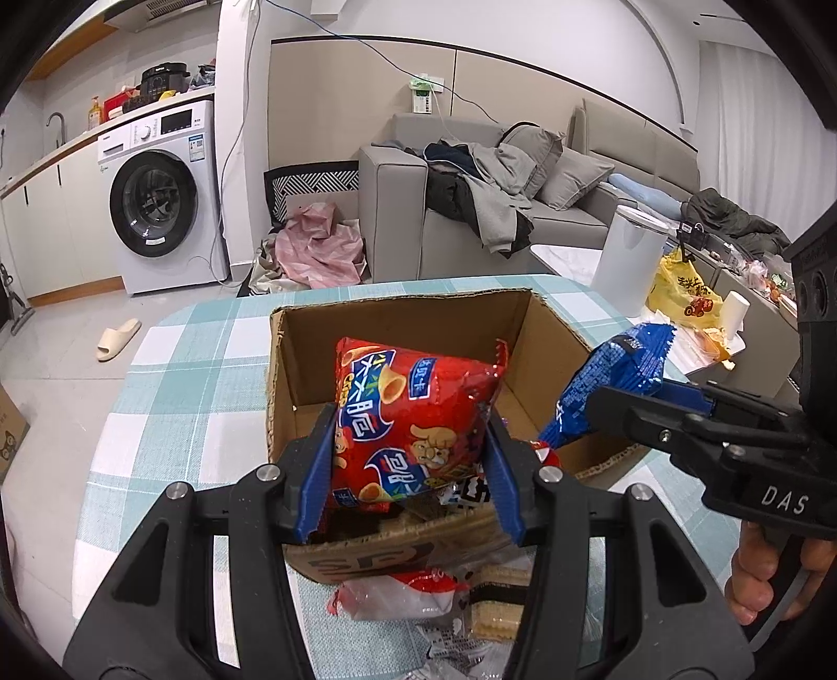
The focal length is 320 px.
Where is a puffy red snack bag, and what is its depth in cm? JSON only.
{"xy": [414, 424], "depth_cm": 9.5}
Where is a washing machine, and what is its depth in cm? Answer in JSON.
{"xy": [157, 199], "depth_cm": 124.5}
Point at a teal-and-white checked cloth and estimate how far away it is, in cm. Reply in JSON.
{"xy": [173, 398], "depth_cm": 29.8}
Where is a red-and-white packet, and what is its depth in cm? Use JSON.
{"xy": [398, 597], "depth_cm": 13.0}
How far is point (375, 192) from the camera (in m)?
1.327
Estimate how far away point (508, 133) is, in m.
1.794
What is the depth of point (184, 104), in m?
0.983
